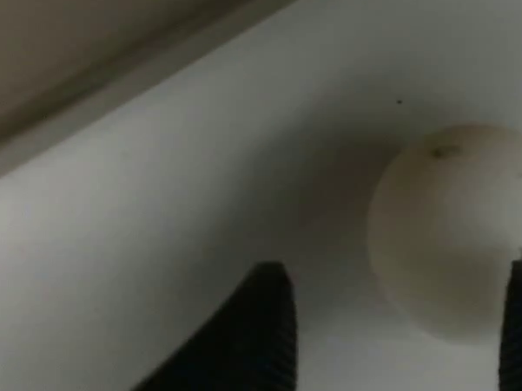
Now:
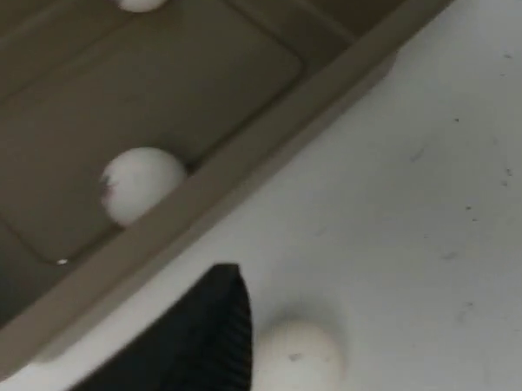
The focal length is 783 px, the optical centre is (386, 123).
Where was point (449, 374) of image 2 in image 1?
out of view
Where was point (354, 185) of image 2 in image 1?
out of view
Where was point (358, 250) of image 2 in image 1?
out of view
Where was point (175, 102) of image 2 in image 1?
out of view
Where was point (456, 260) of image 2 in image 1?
out of view
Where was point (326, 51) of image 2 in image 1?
out of view
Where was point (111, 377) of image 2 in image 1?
on the gripper
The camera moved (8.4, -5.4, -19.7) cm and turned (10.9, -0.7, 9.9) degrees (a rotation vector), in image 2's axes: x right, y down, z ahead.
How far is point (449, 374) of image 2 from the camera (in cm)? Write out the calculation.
Match in image 1: out of view, so can't triangulate
Depth ≈ 35.7 cm
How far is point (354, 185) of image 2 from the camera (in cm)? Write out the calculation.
Match in image 1: out of view, so can't triangulate
Depth ≈ 40.8 cm
